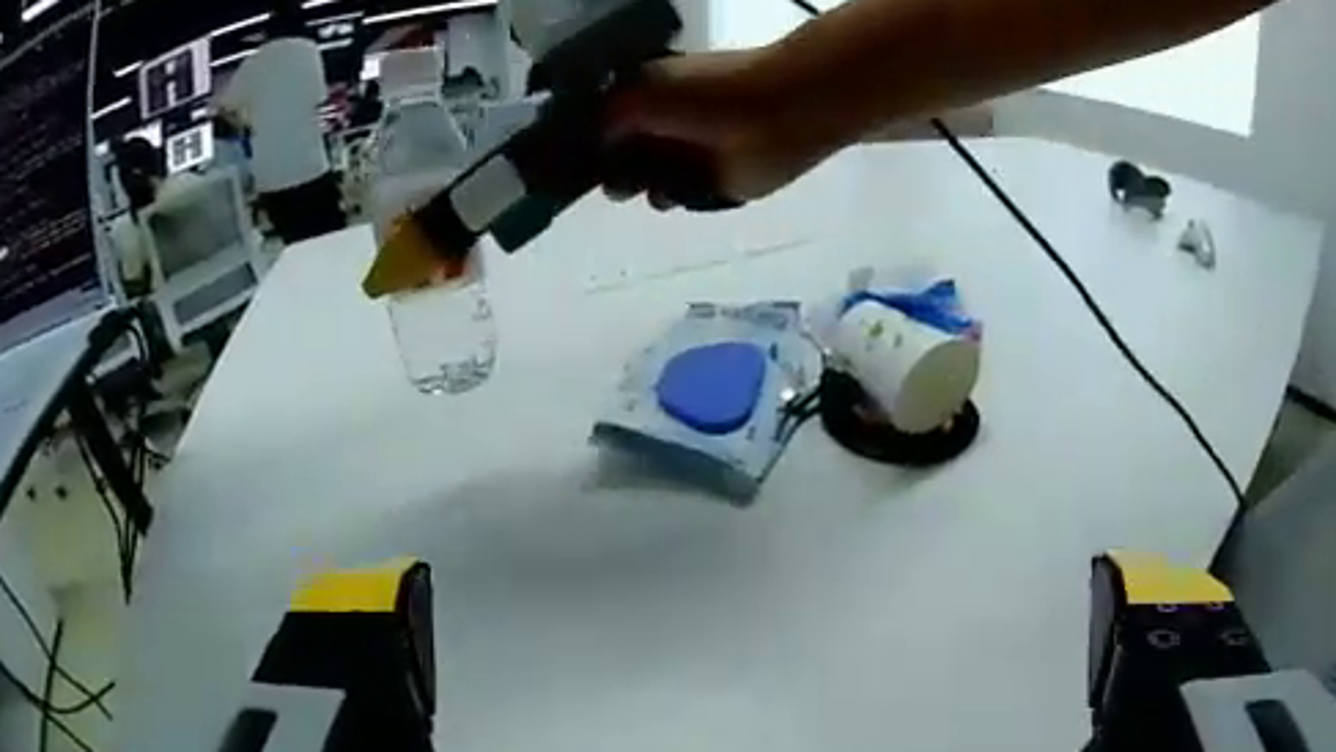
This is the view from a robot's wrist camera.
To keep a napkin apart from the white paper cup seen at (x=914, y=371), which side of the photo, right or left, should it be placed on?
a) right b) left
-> b
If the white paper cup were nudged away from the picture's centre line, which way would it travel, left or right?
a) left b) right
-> b
